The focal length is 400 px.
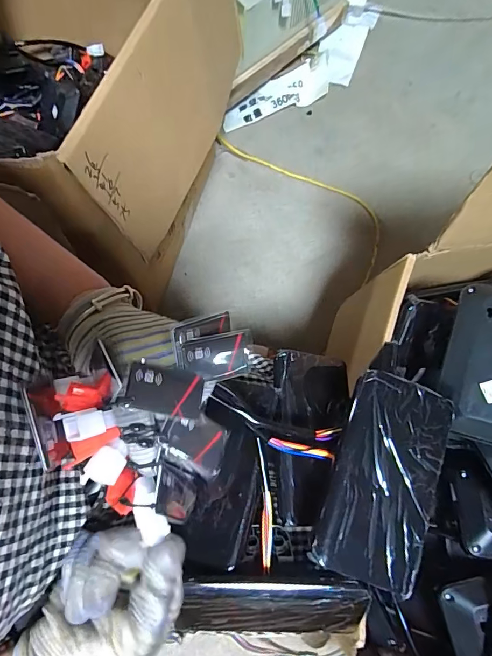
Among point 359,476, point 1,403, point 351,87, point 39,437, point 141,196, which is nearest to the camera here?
point 1,403

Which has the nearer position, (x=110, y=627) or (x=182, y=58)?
(x=110, y=627)

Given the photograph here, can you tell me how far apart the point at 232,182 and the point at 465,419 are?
2.543ft

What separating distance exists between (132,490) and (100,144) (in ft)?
1.197

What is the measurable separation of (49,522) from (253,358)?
0.928 ft

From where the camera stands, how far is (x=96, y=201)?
1.510 ft

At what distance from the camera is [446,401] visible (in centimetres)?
35.7

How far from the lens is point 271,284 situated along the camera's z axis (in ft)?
3.002

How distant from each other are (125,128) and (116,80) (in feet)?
0.160

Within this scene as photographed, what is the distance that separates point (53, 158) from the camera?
0.403 meters

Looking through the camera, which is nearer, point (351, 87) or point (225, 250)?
point (225, 250)

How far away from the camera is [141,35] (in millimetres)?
442

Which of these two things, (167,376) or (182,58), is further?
(182,58)

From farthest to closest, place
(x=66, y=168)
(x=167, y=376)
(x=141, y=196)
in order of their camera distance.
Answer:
(x=141, y=196) → (x=66, y=168) → (x=167, y=376)

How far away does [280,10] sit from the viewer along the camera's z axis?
2.873 ft

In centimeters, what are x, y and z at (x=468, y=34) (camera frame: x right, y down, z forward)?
(57.2, -75.5, 114.0)

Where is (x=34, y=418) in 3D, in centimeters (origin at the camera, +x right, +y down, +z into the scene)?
(-12.2, 5.2, 22.1)

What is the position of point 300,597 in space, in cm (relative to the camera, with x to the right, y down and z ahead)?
(4.3, 21.7, 31.2)

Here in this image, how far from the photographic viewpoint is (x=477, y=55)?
3.690 ft

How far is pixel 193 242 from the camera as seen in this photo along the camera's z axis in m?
0.946

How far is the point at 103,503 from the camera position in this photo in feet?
1.003

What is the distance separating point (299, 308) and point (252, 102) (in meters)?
0.529

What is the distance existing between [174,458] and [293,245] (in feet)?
2.453
